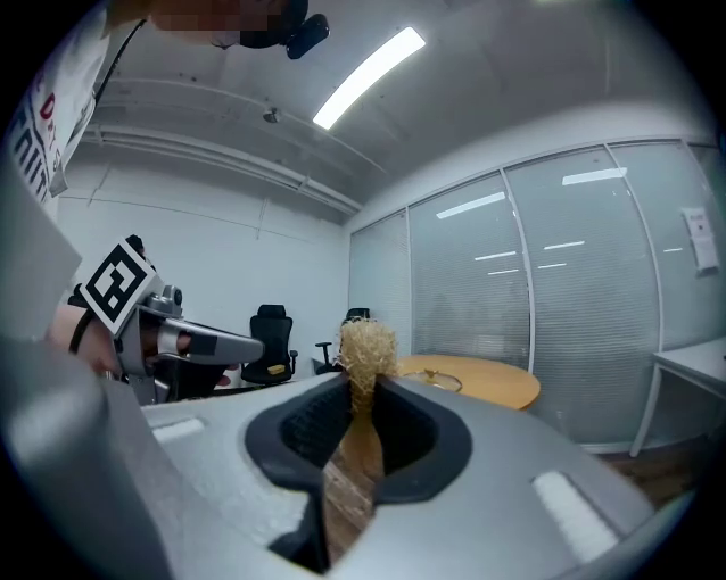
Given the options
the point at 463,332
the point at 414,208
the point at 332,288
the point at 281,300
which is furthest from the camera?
the point at 332,288

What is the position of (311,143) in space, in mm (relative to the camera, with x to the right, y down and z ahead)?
(-789, -2216, 2079)

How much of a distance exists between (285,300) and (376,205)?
6.234 feet

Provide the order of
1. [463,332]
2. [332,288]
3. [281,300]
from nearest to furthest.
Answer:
[463,332], [281,300], [332,288]

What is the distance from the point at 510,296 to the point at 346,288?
2.173 m

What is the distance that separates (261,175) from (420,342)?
2.771 meters

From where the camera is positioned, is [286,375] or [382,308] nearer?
[286,375]

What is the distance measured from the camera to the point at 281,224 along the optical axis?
7.486 ft

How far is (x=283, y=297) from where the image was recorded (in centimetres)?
221.4

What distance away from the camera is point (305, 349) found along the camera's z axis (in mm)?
2309

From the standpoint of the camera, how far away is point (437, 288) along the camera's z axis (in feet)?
5.282

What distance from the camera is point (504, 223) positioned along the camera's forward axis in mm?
1155

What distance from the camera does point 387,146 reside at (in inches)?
88.00

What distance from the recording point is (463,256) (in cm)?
143.0

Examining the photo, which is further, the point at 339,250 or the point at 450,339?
the point at 339,250

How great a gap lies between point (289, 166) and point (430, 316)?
2952mm

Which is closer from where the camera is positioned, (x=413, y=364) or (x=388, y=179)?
(x=413, y=364)

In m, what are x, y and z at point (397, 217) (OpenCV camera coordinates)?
(0.443, -0.925, 2.078)

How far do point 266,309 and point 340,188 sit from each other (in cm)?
241.3

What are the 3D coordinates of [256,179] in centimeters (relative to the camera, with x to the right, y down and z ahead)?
(-158.8, -165.0, 205.8)

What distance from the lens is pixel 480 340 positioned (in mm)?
1241

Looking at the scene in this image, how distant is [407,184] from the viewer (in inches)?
78.79

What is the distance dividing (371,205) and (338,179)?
0.997 meters
